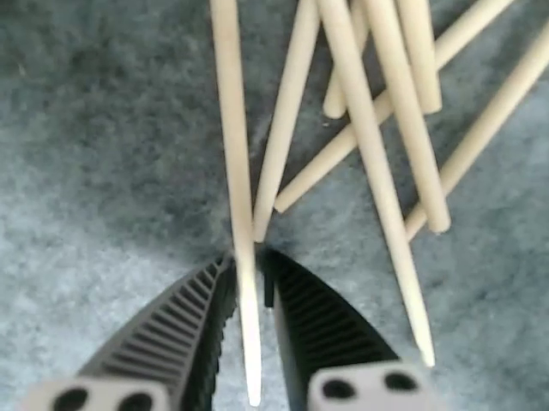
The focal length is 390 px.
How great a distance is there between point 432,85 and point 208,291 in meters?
0.08

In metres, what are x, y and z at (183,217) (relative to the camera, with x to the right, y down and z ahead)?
(-0.027, 0.005, 0.124)

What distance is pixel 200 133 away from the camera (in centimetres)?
11.2

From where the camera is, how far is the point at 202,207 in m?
0.12

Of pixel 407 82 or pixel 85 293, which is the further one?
pixel 85 293

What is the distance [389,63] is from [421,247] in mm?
62

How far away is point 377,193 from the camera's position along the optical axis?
0.11m

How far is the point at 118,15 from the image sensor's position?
95 mm

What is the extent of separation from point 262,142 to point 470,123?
5.9 centimetres

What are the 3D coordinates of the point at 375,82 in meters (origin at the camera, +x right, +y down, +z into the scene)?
(0.030, -0.033, 0.107)

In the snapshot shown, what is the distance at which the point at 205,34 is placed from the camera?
0.326 ft

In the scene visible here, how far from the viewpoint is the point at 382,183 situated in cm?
11.2

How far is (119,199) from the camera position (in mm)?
120

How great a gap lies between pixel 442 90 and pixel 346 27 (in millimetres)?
34

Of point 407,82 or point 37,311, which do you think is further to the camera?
point 37,311

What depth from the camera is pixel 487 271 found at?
0.448 ft

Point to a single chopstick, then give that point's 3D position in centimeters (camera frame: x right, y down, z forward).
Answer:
[236,128], at (-0.8, -2.0, 10.5)
